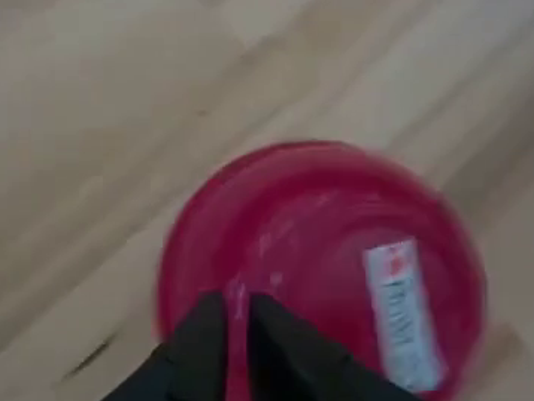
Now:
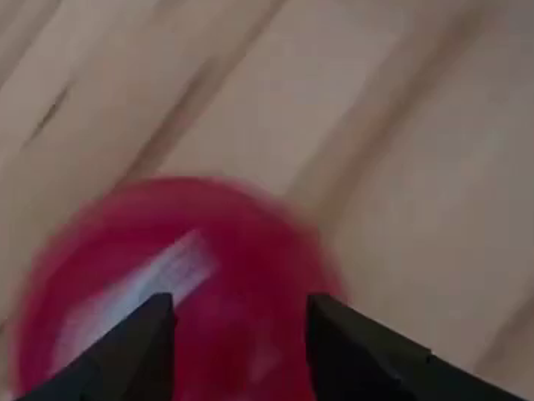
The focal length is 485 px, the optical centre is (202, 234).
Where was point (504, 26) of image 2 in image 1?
out of view
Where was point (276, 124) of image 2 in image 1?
out of view
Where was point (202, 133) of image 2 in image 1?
out of view
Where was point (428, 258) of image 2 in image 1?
out of view
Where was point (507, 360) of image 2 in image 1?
out of view
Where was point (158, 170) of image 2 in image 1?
out of view
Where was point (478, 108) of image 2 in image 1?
out of view
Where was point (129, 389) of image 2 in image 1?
on the gripper
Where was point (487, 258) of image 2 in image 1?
out of view
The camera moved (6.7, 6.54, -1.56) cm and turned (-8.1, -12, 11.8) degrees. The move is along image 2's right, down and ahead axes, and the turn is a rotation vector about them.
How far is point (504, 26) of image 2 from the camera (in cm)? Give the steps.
Match in image 1: out of view, so can't triangulate
Estimated depth ≈ 17.7 cm
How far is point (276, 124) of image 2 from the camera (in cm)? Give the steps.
Match in image 1: out of view, so can't triangulate
Estimated depth ≈ 18.2 cm
